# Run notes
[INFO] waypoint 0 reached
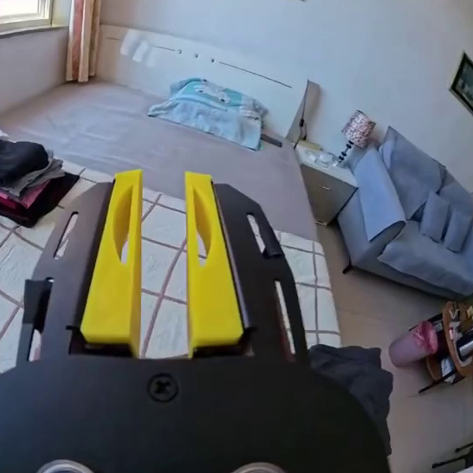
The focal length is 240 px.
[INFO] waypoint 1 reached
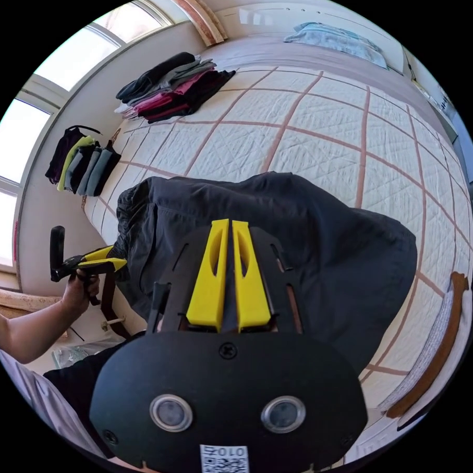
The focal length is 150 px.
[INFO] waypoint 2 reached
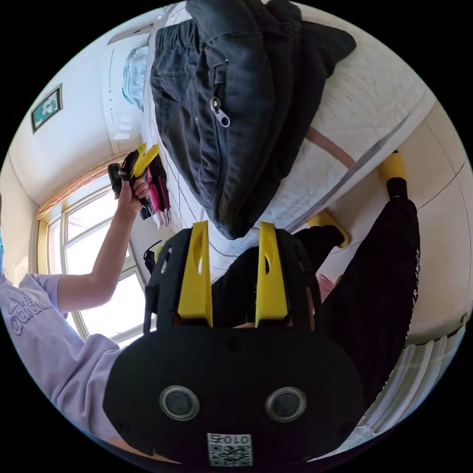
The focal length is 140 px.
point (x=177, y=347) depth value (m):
0.04
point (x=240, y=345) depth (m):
0.04
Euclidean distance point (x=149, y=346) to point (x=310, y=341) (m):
0.07
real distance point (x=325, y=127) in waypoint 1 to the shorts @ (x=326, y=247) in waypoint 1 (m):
0.32
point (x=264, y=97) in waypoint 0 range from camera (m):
2.14
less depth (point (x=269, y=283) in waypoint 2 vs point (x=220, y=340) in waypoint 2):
point (x=220, y=340) in waypoint 2
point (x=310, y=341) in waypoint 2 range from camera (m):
0.04
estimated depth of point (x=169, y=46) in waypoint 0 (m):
1.80
